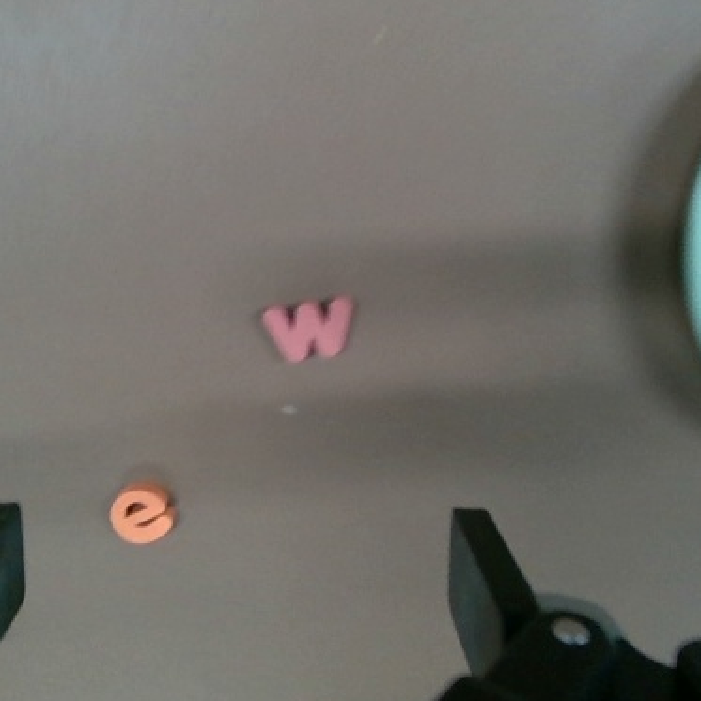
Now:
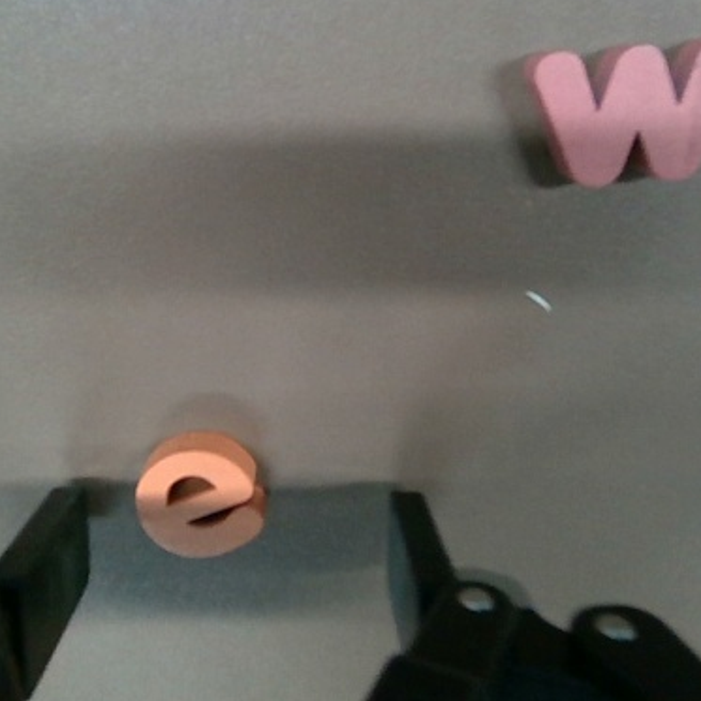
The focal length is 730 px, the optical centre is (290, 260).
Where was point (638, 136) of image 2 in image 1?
[312, 340]
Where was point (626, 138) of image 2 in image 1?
[307, 341]
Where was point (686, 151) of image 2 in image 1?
[333, 344]
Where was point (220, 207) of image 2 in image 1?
[140, 379]
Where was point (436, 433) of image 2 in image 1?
[249, 474]
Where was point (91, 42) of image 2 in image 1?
[81, 315]
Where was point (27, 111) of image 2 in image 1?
[55, 345]
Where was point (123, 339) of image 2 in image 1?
[101, 440]
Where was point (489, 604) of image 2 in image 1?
on the gripper
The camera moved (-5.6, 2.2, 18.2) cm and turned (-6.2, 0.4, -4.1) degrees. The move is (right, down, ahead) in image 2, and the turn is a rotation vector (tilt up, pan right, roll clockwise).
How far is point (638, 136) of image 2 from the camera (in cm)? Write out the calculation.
In image 1: (312, 340)
Lens distortion: small
With the camera's turn undone = (312, 340) rotated by (6.2, -0.4, 4.1) degrees = (304, 262)
Shift in x = 304 - 638 = -334 px
Pixels from centre = 304 - 290 = 14 px
Depth = (focal length · move right - pixels from centre · move ahead) / shift = (730 · (-5.6) - 14 · 18.2) / (-334) = (-4088 - 254.8) / (-334) = -4342.8 / (-334) = 13.0 cm
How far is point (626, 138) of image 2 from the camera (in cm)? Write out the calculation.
In image 1: (307, 341)
Lens distortion: small
With the camera's turn undone = (307, 341) rotated by (6.2, -0.4, 4.1) degrees = (299, 263)
Shift in x = 299 - 626 = -327 px
Pixels from centre = 299 - 290 = 9 px
Depth = (focal length · move right - pixels from centre · move ahead) / shift = (730 · (-5.6) - 9 · 18.2) / (-327) = (-4088 - 163.8) / (-327) = -4251.8 / (-327) = 13.0 cm
